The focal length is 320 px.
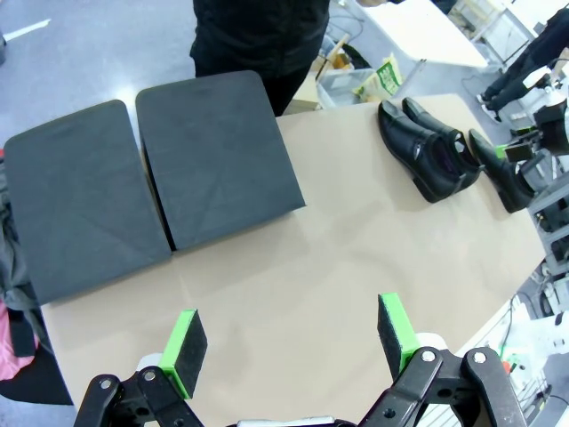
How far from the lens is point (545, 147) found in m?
0.413

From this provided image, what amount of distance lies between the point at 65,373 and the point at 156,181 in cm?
32.8

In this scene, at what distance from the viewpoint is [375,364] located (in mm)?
509

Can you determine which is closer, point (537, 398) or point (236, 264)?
point (236, 264)

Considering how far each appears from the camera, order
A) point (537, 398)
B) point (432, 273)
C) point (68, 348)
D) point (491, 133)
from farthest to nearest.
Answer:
point (491, 133), point (537, 398), point (432, 273), point (68, 348)

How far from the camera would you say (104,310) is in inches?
16.54

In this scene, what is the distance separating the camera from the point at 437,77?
2.532 meters

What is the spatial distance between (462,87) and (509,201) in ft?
8.140

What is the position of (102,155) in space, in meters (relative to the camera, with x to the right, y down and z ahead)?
(-0.261, -0.089, 0.402)

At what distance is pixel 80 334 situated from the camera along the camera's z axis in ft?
1.293

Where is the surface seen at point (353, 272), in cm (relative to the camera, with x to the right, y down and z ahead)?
(11.9, 9.7, 56.3)

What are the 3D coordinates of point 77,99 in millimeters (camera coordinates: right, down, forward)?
(-1176, -671, 1467)

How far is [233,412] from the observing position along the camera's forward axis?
1.378ft

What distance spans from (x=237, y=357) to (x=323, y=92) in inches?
63.60

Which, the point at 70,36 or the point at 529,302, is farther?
the point at 529,302

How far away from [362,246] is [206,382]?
1.178 feet

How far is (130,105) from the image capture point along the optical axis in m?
1.547

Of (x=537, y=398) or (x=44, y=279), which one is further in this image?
(x=537, y=398)

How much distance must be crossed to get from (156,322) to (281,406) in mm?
230

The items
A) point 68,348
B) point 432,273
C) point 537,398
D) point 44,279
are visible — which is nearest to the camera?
point 44,279

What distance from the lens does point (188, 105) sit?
1.514 ft

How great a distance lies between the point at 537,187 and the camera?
7.989 ft

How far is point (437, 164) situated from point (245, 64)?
0.469 m
